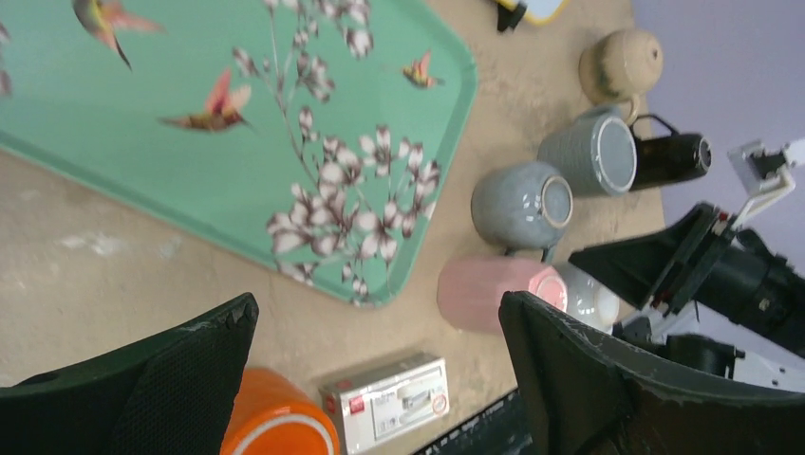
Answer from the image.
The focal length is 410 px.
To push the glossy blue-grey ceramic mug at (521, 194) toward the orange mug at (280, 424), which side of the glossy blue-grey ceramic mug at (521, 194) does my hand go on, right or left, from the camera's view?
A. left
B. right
B.
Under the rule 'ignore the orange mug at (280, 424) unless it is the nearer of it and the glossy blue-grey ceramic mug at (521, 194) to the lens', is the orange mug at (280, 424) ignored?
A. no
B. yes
A.
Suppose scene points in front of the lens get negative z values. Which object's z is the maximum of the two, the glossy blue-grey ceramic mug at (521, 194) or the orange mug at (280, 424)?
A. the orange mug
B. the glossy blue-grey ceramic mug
A.
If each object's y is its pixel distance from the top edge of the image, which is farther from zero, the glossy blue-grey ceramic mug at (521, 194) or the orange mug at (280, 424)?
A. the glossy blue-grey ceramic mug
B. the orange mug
B.
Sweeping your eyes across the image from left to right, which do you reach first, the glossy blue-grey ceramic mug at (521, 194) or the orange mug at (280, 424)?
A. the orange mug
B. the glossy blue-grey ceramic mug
A.
